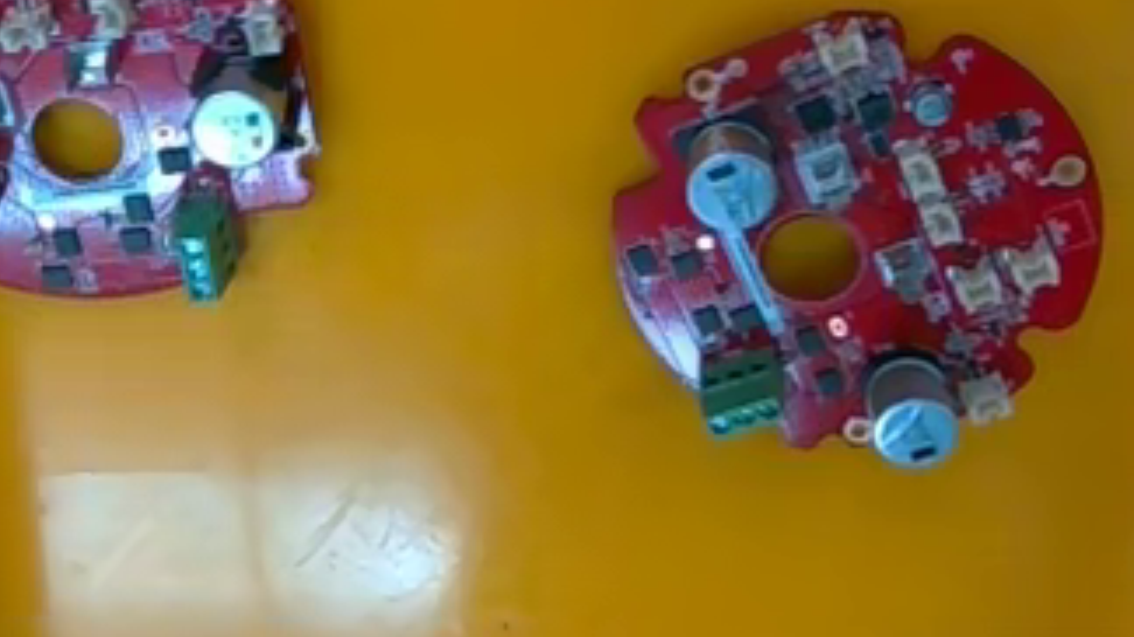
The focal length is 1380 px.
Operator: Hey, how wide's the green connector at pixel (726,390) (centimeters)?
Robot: 1.6 centimeters
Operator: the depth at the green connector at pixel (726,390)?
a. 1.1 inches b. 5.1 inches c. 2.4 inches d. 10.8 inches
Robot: d
